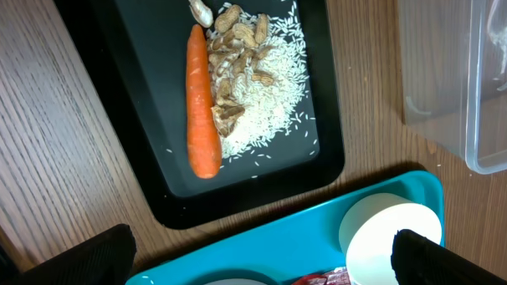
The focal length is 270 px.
Operator: What is the position of the carrot relative to the gripper's fingertip point, as x, y, z in inches with camera axes x forward, y left, z up?
Robot: 5.8, 2.1, 1.6
